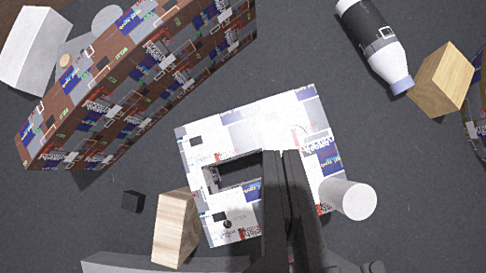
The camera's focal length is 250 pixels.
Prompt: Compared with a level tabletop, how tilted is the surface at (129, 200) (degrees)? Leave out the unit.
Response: 0

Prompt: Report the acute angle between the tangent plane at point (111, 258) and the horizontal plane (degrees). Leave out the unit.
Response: 90

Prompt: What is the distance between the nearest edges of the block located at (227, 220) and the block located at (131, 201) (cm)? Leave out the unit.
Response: 8.1

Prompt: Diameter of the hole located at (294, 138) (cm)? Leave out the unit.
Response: 2.4

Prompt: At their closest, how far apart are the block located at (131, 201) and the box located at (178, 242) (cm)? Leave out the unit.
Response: 5.0

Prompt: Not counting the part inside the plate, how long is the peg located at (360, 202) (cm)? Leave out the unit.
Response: 6.8

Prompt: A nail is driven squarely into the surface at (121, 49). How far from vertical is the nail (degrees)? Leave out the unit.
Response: 1

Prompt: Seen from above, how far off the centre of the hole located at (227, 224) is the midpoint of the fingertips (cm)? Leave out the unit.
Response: 6.3

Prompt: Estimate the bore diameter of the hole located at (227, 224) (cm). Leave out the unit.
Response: 0.8

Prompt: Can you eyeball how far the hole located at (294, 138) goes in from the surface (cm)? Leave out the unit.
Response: 0.3

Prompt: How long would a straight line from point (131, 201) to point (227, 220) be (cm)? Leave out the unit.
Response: 12.7

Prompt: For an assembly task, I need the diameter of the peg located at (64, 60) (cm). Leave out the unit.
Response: 2.0

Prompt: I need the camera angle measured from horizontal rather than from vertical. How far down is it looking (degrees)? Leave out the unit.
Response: 83

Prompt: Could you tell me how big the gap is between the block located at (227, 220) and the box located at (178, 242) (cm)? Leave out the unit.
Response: 0.4

